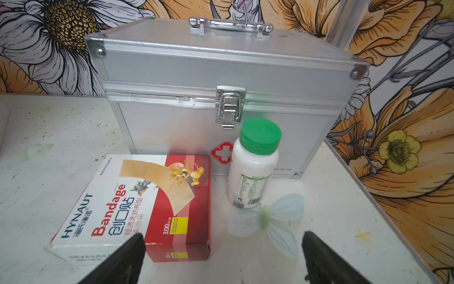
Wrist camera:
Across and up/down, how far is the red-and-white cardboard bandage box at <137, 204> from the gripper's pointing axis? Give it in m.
Left by 0.086 metres / down by 0.029 metres.
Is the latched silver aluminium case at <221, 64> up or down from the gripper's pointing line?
Up.
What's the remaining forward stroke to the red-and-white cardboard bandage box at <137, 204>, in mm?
55 millimetres.
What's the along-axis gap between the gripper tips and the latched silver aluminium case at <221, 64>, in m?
0.099 metres.
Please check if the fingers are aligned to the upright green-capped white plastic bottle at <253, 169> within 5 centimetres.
Yes.
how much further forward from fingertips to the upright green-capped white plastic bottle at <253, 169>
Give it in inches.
2.8 inches.
